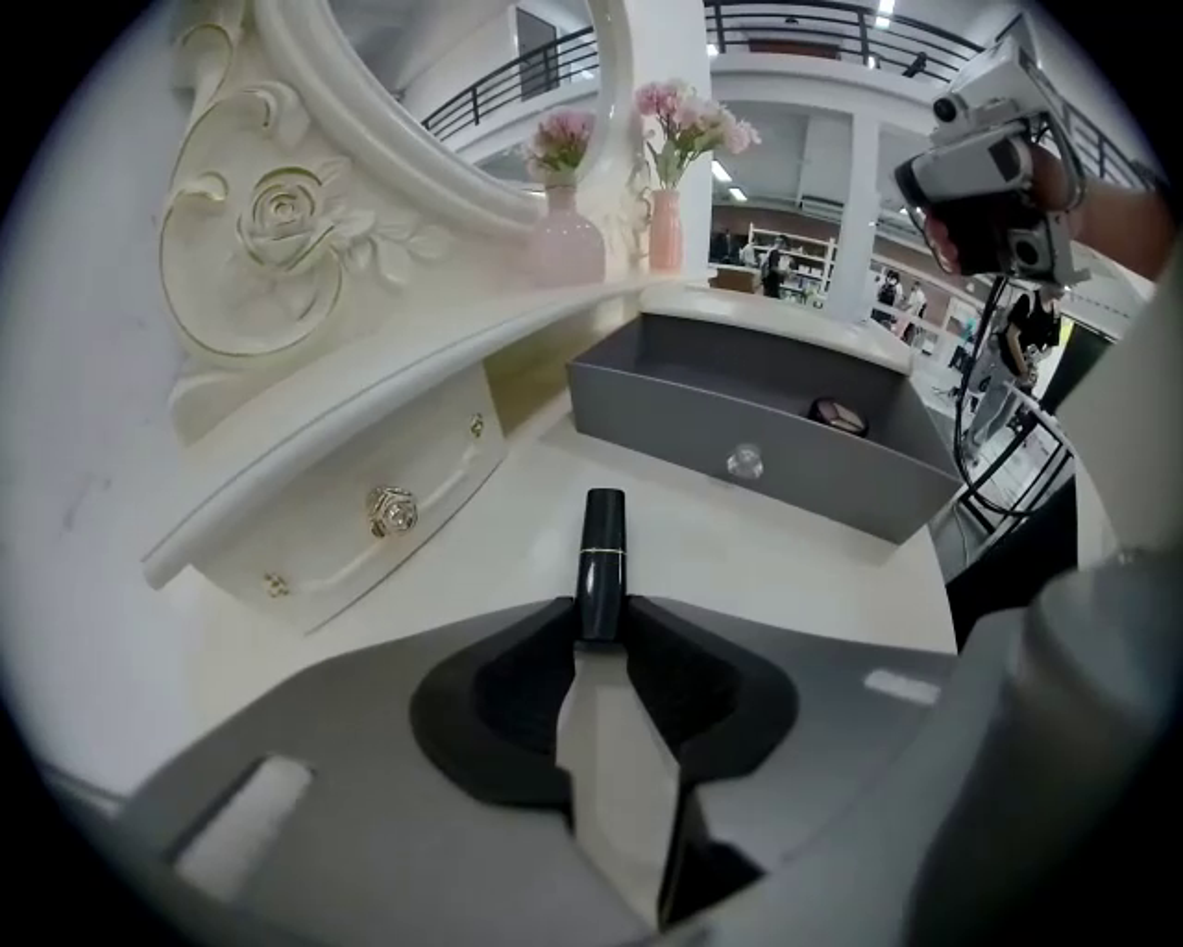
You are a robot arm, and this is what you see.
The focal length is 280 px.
the black lipstick tube at pixel (601, 546)/the small round compact at pixel (836, 417) farther from lens = small round compact
depth reading for the open grey drawer at pixel (740, 435) (cm) = 14.0
est. length of the black lipstick tube at pixel (601, 546) (cm) = 6.8
breadth of the black lipstick tube at pixel (601, 546) (cm) = 2.0
